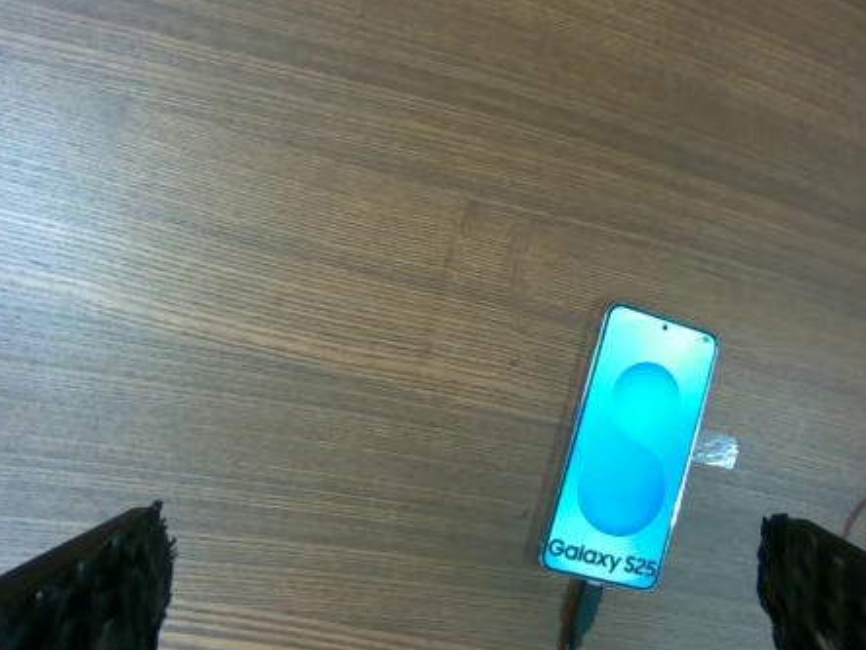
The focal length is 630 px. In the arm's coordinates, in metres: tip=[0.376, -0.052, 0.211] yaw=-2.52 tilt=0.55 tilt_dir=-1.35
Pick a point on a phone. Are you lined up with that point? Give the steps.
Phone: pixel (652, 369)
Where the gripper would land: (368, 408)
Gap right in the image ≈ 0.152 m
Gap up in the image ≈ 0.020 m
Image right, in the arm's axes = (cos(yaw), sin(yaw)) = (cos(-2.52), sin(-2.52)) = (-0.813, -0.582)
Image up, in the arm's axes = (-sin(yaw), cos(yaw)) = (0.582, -0.813)
Move = gap right × image right + gap up × image up = 0.152 × (-0.813, -0.582) + 0.020 × (0.582, -0.813) = (-0.112, -0.105) m
Goal = tip + move = (0.376, -0.052) + (-0.112, -0.105) = (0.264, -0.157) m
Distance to move = √((-0.112)² + (-0.105)²) = 0.154 m
Lined up (within 0.02 m)? 0.154 ≥ 0.02, so no
